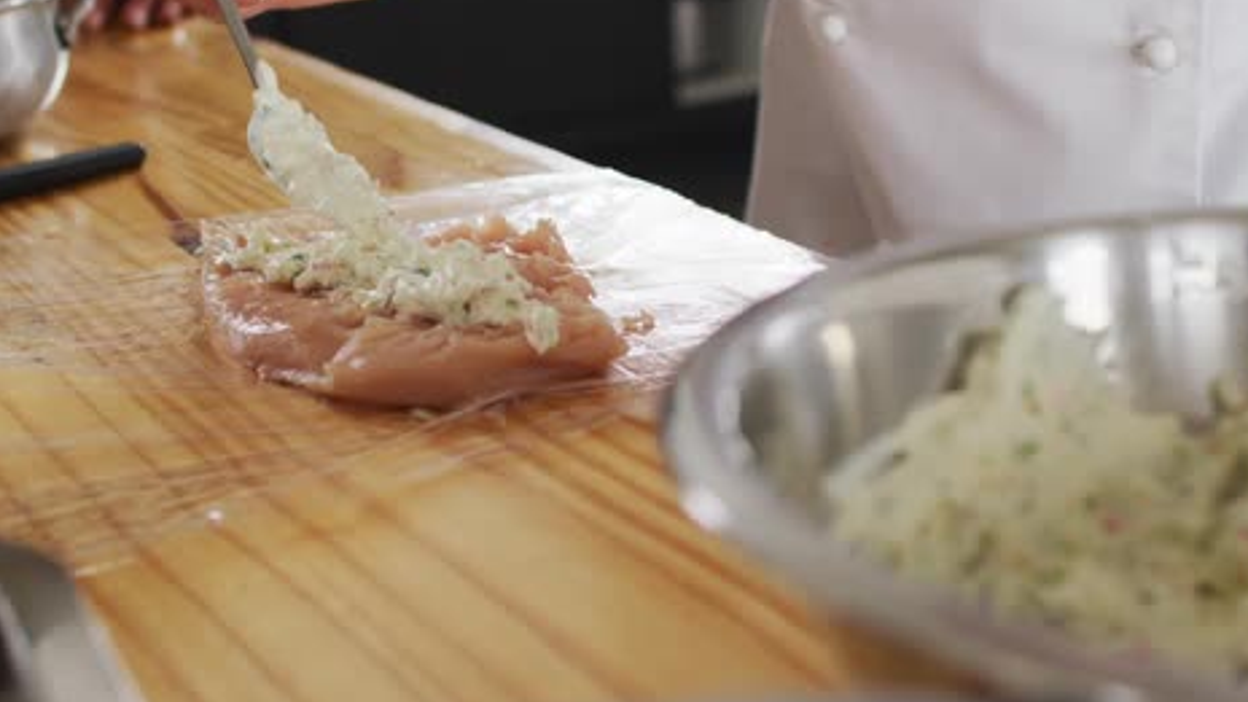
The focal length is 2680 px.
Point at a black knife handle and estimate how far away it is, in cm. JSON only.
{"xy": [25, 178], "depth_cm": 127.6}
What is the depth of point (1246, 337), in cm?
86.8
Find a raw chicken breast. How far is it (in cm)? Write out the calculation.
Pixel: (407, 340)
Edges: (208, 324), (622, 340)
Apparent size = √((622 - 208)² + (340 - 324)²) = 414 px
Actual size ≈ 15.7 cm
Depth = focal length × actual size / apparent size = 2680 × 15.7 / 414 = 101.6 cm
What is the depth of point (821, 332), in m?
0.839
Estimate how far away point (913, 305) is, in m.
0.852
